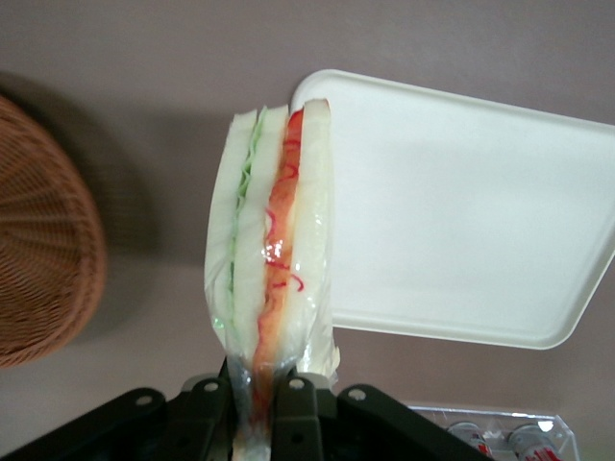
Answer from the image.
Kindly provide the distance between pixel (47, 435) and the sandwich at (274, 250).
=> 3.3 inches.
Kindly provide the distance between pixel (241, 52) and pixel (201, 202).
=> 5.7 inches.
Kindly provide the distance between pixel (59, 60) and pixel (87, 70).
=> 0.9 inches.
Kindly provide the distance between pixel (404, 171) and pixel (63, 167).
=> 11.9 inches.
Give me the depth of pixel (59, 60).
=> 12.6 inches.
